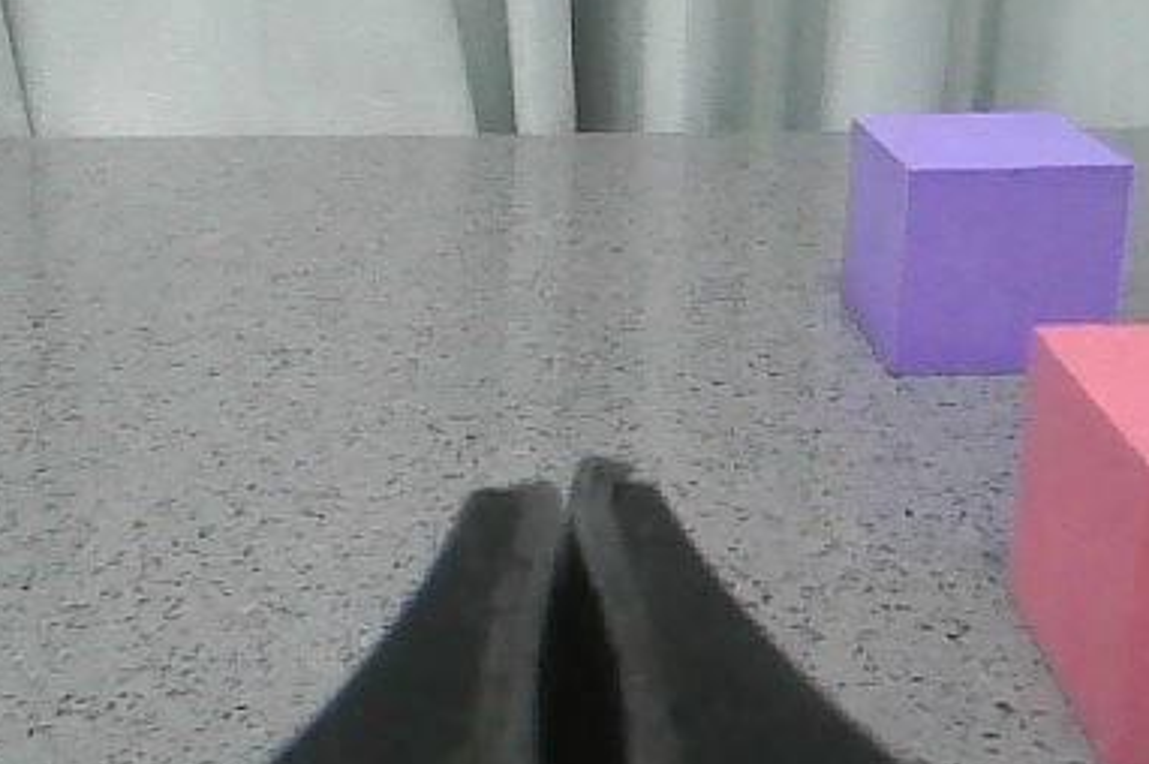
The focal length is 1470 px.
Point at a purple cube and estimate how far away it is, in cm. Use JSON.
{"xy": [988, 215], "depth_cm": 39.3}
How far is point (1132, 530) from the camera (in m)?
0.241
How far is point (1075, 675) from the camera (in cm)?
26.7
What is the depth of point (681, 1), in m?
0.659
